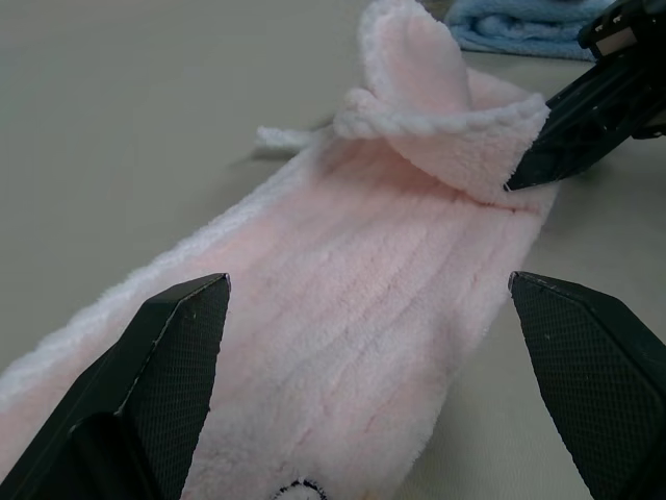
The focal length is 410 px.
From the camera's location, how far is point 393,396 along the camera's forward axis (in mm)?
119

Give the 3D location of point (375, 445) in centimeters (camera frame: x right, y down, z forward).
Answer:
(1.2, 5.3, 11.1)

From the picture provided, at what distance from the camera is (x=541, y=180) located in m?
0.16

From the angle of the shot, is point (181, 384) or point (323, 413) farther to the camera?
point (323, 413)

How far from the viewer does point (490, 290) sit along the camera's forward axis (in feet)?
0.48

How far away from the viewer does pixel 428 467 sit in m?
0.11

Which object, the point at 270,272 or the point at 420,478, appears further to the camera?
the point at 270,272

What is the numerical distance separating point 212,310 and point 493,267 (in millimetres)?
108

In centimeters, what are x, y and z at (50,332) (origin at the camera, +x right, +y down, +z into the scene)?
(-10.0, 2.9, 14.4)

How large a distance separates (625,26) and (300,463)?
196 mm

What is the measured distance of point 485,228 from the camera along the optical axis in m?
0.17

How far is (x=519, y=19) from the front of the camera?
13.43 inches

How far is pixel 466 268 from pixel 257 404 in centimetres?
8.9

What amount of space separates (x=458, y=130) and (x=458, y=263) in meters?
0.05

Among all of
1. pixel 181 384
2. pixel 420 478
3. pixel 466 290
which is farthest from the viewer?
pixel 466 290

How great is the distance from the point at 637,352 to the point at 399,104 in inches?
4.65

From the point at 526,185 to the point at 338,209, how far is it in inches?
3.04

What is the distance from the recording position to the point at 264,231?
17.0 centimetres

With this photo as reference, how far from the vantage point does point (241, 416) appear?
0.11 metres

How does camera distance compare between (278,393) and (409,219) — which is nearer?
(278,393)

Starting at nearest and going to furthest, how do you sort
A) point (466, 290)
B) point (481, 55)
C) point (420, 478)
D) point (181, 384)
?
1. point (181, 384)
2. point (420, 478)
3. point (466, 290)
4. point (481, 55)

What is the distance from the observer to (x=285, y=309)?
0.14 metres

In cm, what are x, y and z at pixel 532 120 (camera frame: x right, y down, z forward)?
(7.1, -4.7, 14.4)
